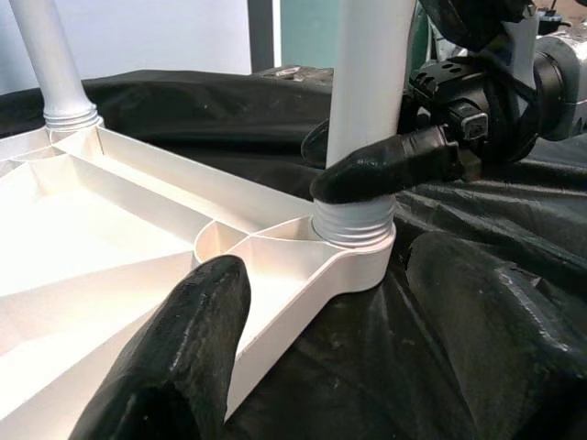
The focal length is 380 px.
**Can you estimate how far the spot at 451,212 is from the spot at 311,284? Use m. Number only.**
0.170

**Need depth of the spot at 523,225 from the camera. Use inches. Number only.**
11.5

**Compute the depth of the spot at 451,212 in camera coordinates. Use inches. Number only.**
12.0

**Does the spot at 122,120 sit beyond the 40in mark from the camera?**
nope

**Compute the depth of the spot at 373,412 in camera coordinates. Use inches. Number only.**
6.6

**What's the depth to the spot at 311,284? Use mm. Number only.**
190

